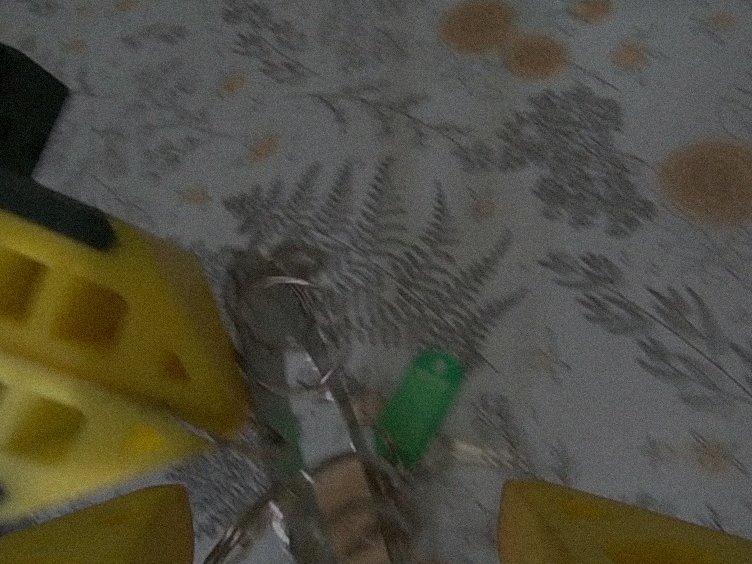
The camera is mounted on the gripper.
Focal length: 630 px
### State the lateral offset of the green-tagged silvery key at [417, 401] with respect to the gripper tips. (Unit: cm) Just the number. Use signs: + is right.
+3.1

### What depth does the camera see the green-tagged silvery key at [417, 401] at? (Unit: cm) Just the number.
24.3

